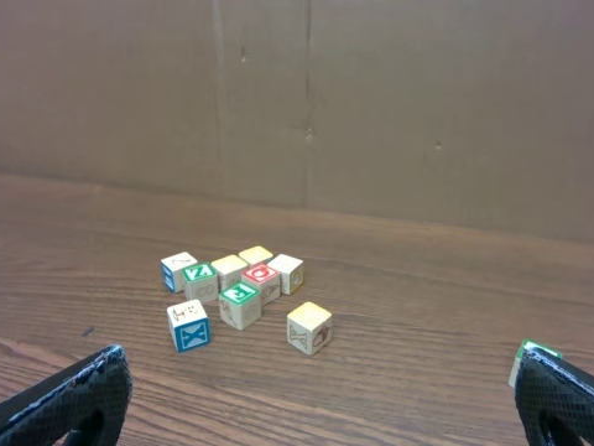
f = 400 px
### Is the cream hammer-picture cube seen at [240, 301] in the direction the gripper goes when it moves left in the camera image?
yes

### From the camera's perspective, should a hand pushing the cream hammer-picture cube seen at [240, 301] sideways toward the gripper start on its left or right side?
left

